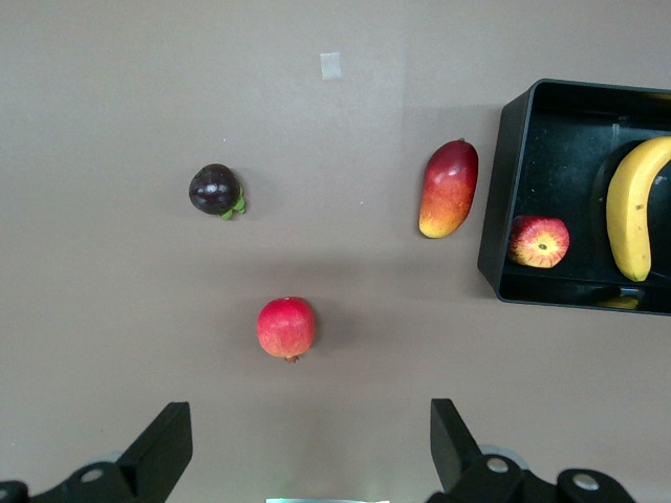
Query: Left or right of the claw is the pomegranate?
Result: Left.
